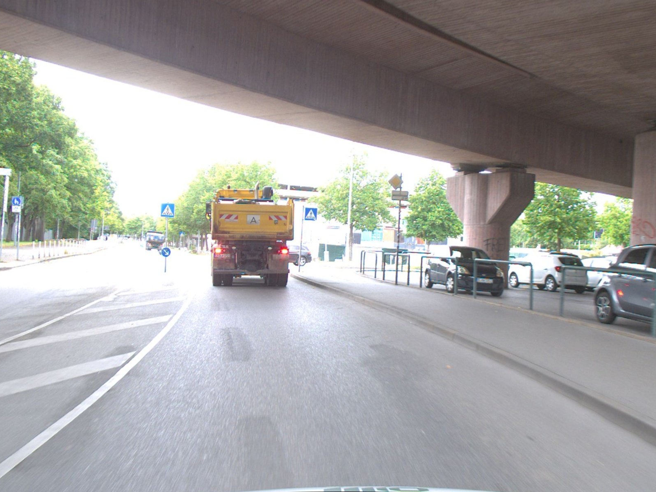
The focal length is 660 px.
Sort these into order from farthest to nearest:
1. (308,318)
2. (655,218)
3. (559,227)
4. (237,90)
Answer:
1. (559,227)
2. (237,90)
3. (655,218)
4. (308,318)

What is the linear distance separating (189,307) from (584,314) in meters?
8.74

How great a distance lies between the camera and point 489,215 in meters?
27.3

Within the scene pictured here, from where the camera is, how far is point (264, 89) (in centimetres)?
1913

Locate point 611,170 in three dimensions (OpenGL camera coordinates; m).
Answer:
(12.73, 3.22, -29.40)

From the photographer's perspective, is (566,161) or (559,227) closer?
(566,161)

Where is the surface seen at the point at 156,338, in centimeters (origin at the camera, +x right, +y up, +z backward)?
(-264, -136, -1030)

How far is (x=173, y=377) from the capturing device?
24.4 feet

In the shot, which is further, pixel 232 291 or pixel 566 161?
pixel 566 161

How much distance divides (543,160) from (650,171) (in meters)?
9.84

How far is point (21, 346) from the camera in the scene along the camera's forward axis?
942cm

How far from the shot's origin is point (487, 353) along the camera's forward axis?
910cm

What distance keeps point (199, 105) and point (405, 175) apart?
736 cm

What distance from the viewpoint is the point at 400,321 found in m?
12.8

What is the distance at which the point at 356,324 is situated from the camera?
12268 mm

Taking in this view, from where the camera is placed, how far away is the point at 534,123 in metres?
26.9

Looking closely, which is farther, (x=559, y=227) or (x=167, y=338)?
(x=559, y=227)

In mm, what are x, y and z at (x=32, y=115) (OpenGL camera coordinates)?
(-15958, 6714, -36012)

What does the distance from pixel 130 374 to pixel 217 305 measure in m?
7.97

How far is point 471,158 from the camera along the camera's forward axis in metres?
26.8

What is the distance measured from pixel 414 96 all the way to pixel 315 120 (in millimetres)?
3705

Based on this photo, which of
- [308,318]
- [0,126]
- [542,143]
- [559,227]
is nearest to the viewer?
[308,318]

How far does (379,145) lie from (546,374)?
65.0 feet
